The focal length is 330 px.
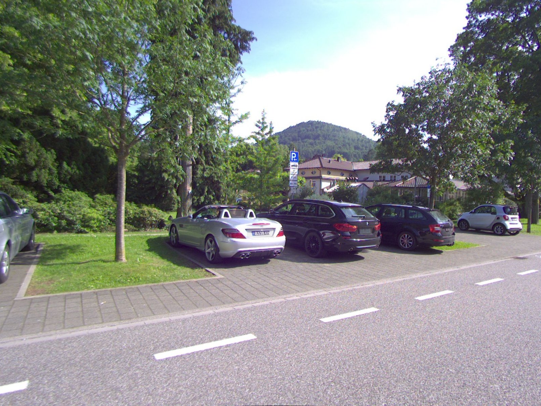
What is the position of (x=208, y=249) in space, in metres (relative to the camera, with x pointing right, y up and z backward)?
(-1.41, -1.04, -7.70)

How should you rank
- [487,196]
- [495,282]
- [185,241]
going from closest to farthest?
[495,282] → [185,241] → [487,196]

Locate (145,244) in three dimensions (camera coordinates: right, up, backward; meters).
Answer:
(-3.43, -1.09, -9.26)

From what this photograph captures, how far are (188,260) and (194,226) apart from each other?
3.10 ft

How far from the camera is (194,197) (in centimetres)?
2034

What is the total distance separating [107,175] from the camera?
21.5 m

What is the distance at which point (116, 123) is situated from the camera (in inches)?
270

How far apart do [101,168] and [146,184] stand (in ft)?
8.85

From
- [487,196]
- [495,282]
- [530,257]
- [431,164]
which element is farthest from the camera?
[487,196]

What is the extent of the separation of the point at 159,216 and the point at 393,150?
473 inches

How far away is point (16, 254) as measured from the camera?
740cm

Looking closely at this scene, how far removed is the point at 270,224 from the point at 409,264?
3.76 meters

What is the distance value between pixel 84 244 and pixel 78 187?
1198 centimetres

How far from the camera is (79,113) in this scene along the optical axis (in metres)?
5.36

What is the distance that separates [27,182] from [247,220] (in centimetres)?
1649

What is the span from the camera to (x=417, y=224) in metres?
10.4

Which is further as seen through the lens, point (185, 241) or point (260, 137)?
point (260, 137)

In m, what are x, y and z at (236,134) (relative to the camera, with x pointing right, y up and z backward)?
(-3.02, 5.78, -29.51)

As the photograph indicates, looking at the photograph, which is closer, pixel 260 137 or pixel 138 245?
pixel 138 245

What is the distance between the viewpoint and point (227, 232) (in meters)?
7.30

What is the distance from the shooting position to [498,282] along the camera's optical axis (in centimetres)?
666

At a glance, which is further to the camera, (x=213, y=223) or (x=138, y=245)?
(x=138, y=245)

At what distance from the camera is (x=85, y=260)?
6.86 m
